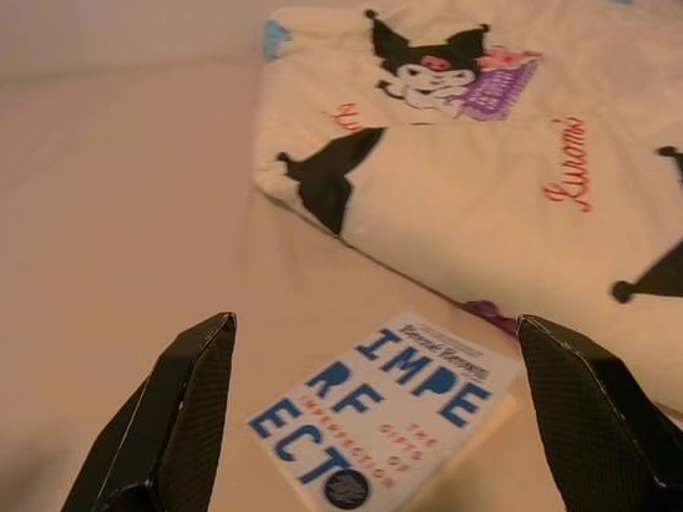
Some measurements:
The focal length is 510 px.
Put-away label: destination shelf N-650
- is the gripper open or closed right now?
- The gripper is open.
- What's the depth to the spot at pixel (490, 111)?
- Around 63.9 centimetres
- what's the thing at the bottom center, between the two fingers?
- It's a book with a white cover and big blue lettering.
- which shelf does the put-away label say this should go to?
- Shelf N-650
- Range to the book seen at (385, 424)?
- Around 40.0 centimetres
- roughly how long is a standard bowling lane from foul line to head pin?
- About 60 feet (18.3 m)
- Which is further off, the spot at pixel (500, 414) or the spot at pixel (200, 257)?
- The spot at pixel (200, 257)
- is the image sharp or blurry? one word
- Blurry
